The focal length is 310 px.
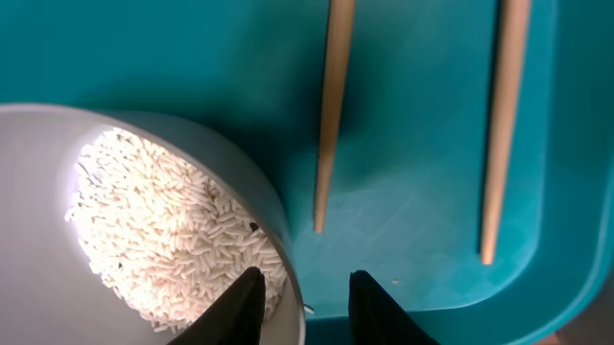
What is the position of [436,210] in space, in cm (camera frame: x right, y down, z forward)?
(4.9, 1.4, 12.0)

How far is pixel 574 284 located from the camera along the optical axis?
0.11 metres

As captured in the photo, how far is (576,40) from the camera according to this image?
91 millimetres

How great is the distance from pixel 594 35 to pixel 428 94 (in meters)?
0.05

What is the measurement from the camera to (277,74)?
0.348 feet

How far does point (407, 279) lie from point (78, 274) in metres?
0.14

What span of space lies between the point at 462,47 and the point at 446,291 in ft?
0.33

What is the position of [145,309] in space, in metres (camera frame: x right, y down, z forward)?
(-0.072, 0.060, 0.136)

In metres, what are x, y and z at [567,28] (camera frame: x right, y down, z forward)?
(0.077, -0.043, 0.091)

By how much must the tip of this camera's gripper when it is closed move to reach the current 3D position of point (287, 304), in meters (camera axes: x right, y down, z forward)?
(-0.007, 0.014, 0.018)

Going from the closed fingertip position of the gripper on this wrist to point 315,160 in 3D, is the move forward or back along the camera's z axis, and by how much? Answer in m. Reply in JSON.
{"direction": "forward", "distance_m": 0.022}

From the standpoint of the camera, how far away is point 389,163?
115 mm

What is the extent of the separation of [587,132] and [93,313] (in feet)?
0.66

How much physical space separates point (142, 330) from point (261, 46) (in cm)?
13.2

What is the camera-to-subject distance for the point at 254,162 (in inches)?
4.62

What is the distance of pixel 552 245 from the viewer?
0.12 m

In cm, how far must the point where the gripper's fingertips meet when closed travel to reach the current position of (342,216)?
3.7

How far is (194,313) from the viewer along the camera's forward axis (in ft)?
0.42

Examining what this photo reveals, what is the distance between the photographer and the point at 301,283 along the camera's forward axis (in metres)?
0.14

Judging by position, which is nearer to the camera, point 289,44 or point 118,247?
point 289,44

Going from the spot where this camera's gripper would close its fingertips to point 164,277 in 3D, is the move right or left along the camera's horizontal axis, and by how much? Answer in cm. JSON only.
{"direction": "left", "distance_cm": 5.5}

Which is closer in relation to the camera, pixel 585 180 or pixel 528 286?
pixel 585 180

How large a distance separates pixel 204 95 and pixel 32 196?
0.08 metres

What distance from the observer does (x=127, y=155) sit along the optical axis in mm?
116
